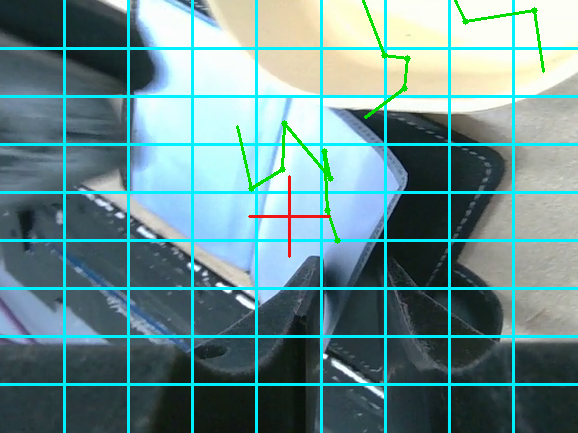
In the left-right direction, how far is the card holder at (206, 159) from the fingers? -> left: 5.8cm
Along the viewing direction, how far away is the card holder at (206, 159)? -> 18.2cm
